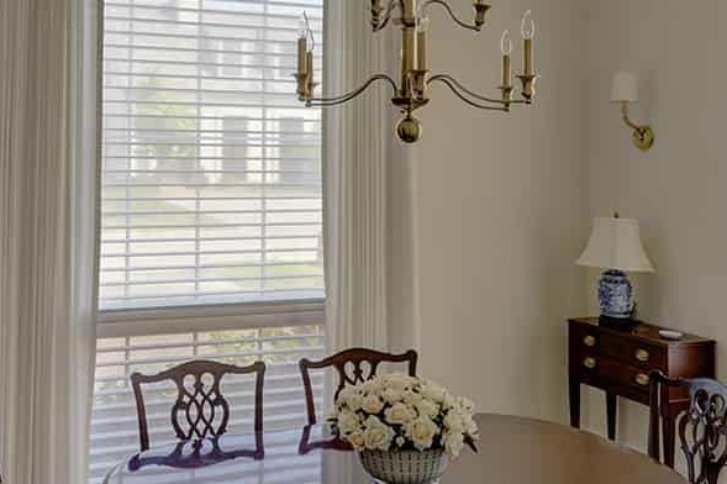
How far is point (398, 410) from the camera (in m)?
2.45
